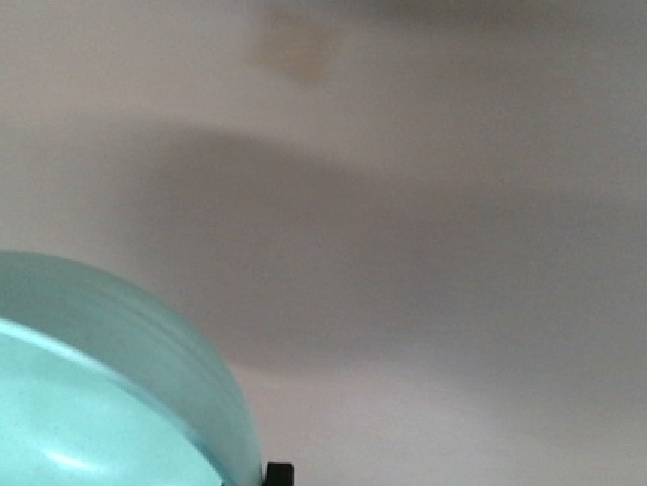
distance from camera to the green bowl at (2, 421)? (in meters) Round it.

0.17 m

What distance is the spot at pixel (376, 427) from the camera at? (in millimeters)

325 mm

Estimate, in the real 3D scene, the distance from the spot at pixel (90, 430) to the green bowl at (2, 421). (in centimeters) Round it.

3 cm

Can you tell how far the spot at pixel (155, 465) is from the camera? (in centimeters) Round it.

18 cm

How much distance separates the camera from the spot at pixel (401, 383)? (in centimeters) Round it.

30 cm

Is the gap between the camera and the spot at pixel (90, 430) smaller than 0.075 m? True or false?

False

